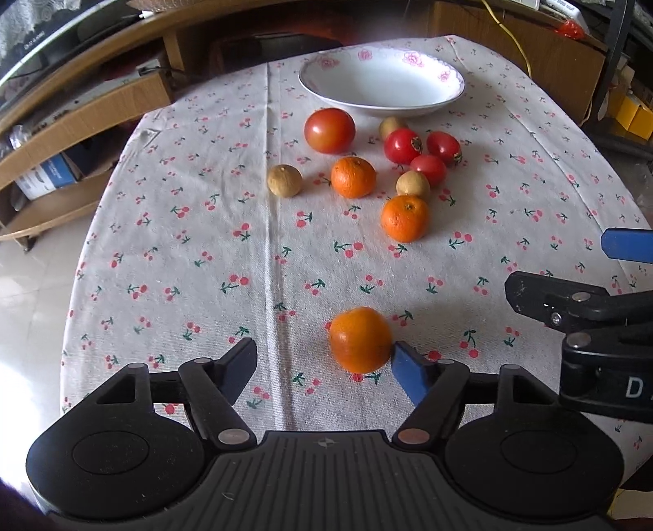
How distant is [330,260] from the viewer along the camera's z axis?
0.20m

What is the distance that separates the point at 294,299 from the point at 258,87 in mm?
309

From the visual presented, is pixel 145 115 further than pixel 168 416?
Yes

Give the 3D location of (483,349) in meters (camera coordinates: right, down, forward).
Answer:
(0.096, 0.045, 0.165)

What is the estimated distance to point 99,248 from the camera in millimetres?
220

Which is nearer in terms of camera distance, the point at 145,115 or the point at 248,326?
the point at 248,326

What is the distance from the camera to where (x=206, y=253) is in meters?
0.21

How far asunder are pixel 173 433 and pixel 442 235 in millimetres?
201

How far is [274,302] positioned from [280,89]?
28.8cm

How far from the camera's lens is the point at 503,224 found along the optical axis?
0.674ft

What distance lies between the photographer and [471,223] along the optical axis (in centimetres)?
20.9

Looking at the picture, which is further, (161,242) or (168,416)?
(161,242)

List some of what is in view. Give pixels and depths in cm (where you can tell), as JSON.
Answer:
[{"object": "white bowl", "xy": [444, 95]}, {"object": "large tomato", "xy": [329, 130], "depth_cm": 22.8}, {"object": "cherry-print tablecloth", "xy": [203, 253], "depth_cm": 21.1}, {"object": "lone orange", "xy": [359, 340], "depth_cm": 14.7}]

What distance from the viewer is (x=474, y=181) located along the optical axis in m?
0.23

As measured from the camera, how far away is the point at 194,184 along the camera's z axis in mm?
250

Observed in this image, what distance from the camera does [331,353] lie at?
6.77 inches

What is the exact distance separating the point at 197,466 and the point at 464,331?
16.6 centimetres

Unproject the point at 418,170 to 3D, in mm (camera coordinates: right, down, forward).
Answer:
(70, -80, 213)
